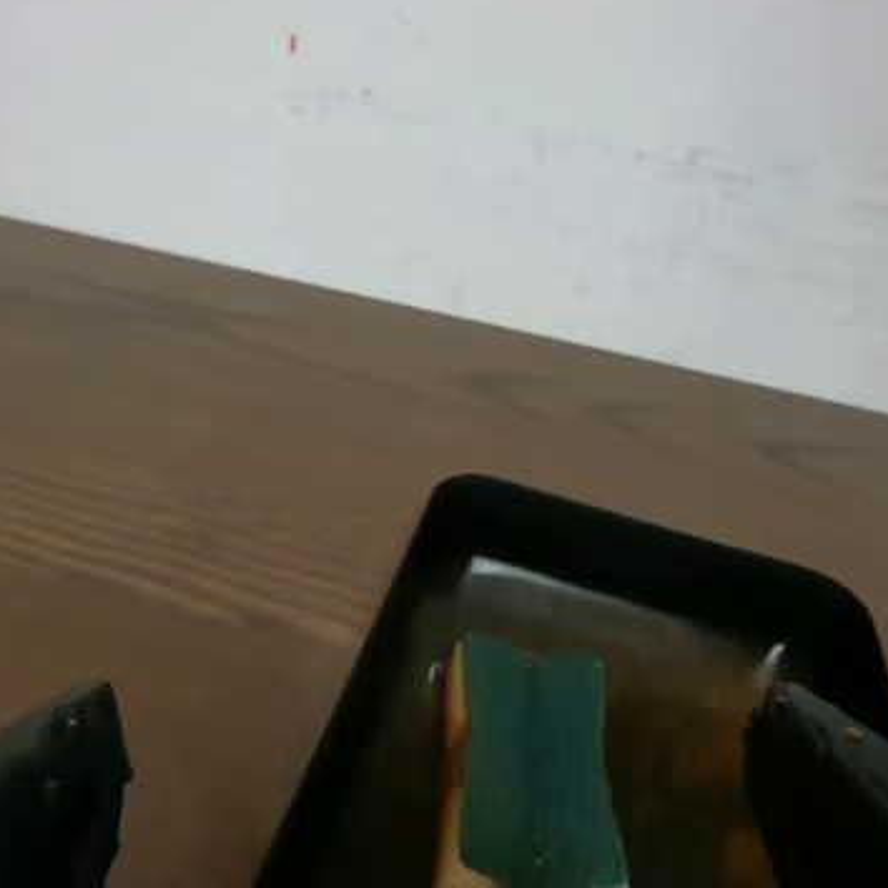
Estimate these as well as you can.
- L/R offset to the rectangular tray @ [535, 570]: right 4.4 cm
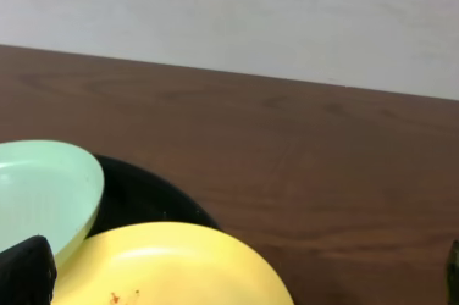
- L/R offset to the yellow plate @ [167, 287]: left 5.1 cm
